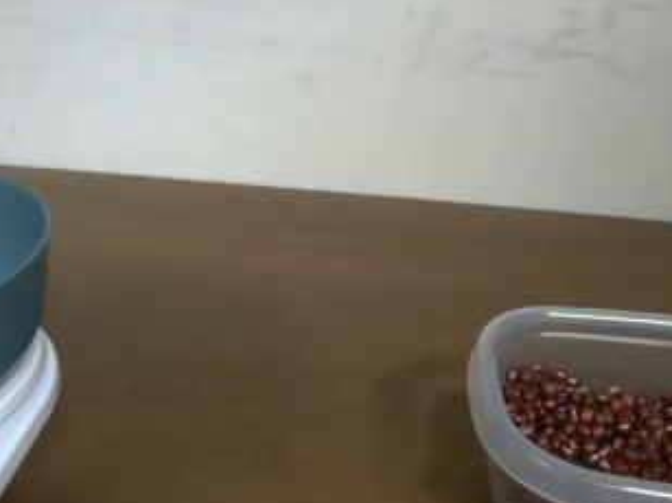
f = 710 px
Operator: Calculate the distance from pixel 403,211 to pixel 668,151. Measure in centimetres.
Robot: Roughly 21.9 cm
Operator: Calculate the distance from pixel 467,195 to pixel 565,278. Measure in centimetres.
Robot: Roughly 13.6 cm
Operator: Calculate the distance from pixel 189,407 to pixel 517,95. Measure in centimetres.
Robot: Roughly 37.0 cm
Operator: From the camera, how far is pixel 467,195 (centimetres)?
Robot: Roughly 62.3 cm
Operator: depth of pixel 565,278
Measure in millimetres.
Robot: Roughly 516 mm
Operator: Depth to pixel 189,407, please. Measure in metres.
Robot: Roughly 0.367 m
